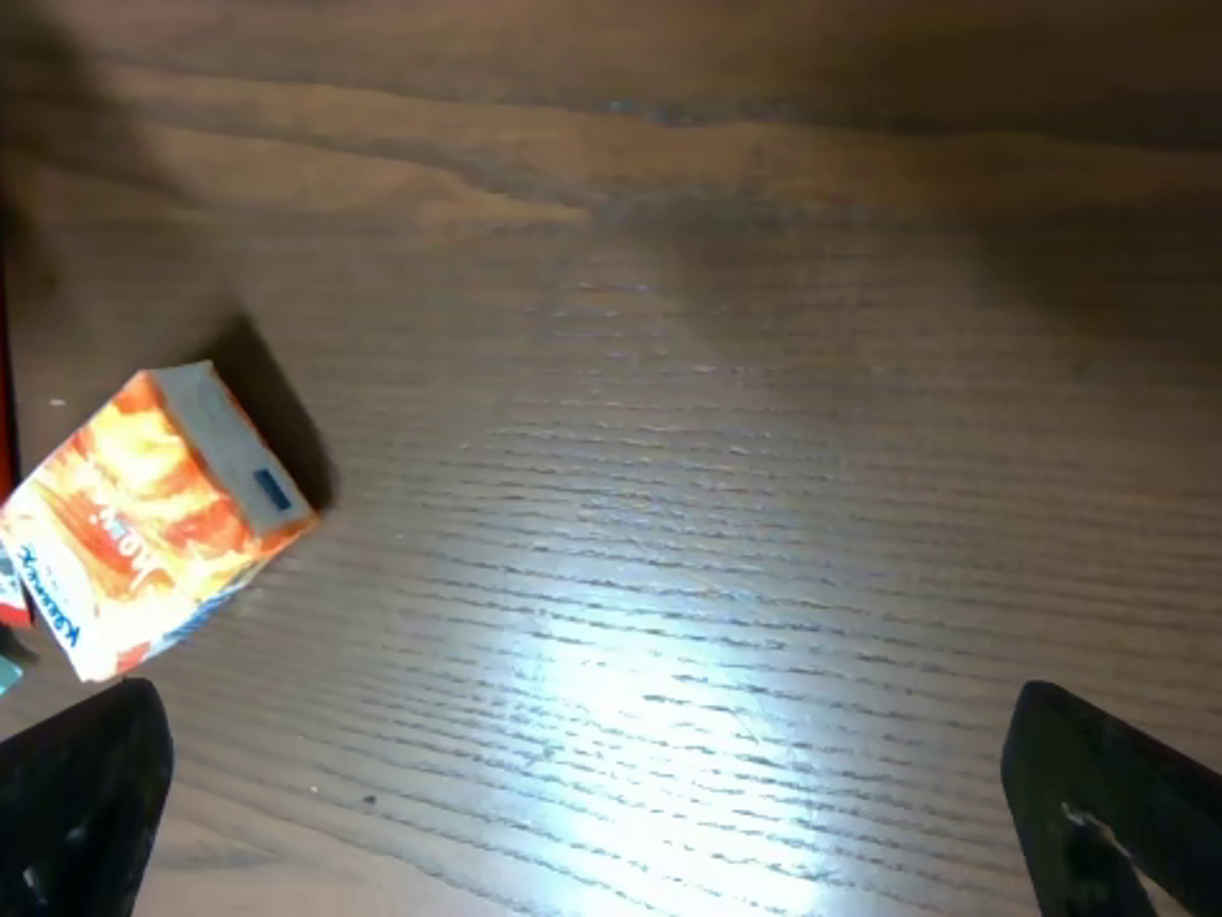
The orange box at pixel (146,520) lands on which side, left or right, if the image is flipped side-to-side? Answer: right
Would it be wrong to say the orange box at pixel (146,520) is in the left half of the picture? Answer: no
